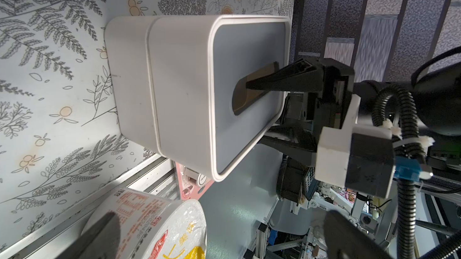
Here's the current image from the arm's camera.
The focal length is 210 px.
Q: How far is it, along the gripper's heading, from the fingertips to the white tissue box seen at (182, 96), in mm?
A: 77 mm
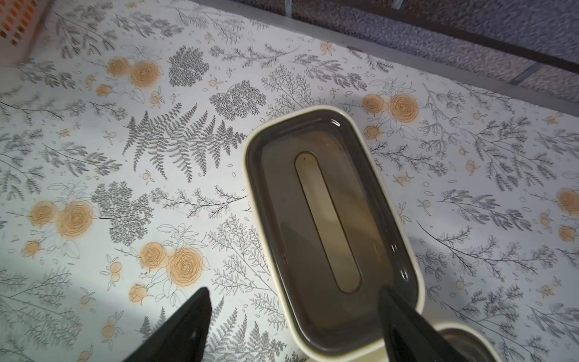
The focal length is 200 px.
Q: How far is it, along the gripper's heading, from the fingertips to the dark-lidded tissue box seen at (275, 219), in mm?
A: 81 mm
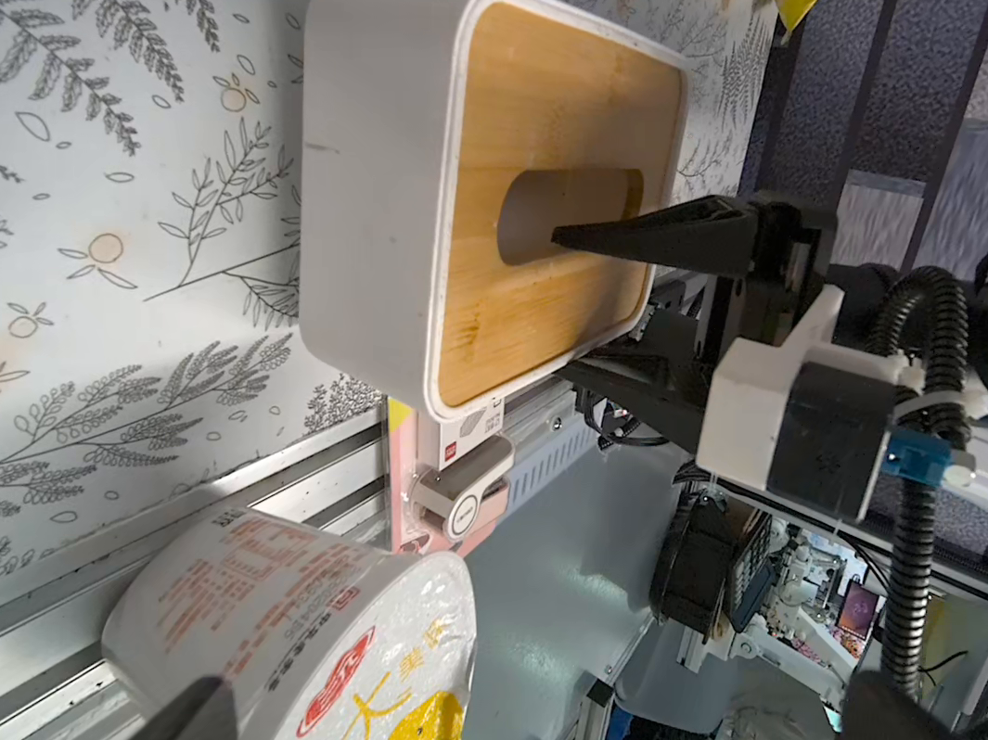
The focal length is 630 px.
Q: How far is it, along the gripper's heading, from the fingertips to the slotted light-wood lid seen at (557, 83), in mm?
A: 151 mm
